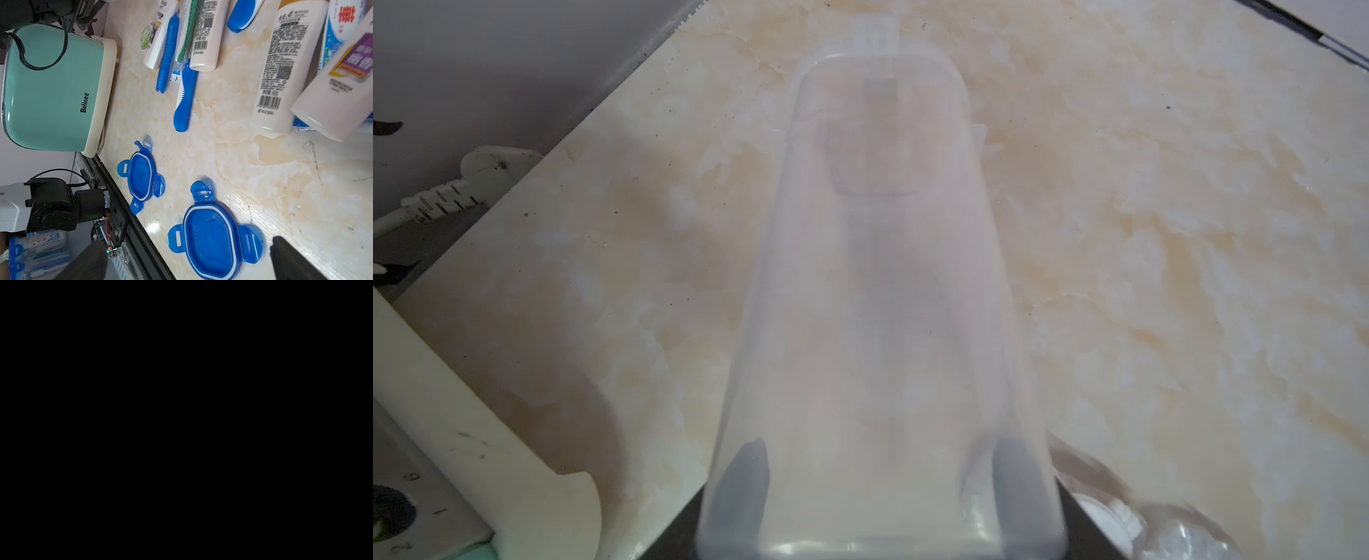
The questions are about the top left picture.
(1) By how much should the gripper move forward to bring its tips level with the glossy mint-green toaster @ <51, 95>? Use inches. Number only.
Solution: 12.9
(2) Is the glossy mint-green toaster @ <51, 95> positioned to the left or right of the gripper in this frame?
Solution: left
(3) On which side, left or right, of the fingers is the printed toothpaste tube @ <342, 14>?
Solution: right
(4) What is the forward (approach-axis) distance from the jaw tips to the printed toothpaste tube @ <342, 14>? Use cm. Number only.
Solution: 10.1
